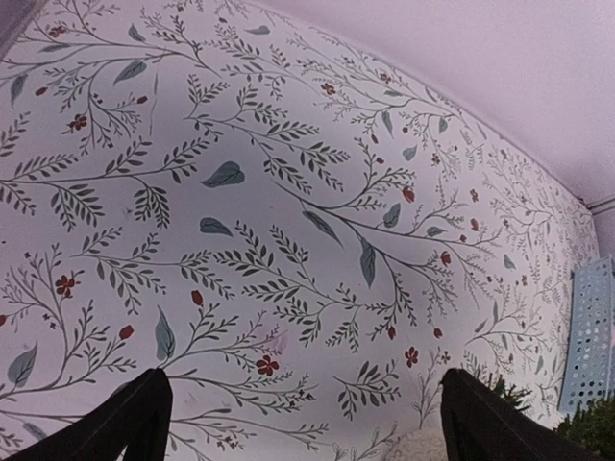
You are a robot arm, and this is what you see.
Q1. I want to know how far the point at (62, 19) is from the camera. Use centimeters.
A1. 19.5 centimeters

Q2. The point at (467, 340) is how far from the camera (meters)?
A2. 0.289 meters

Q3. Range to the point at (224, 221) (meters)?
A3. 0.218 meters

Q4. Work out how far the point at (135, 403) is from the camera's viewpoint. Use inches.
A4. 2.8 inches

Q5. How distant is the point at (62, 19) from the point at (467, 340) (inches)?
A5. 19.3 inches

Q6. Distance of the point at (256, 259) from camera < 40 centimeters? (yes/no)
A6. Yes

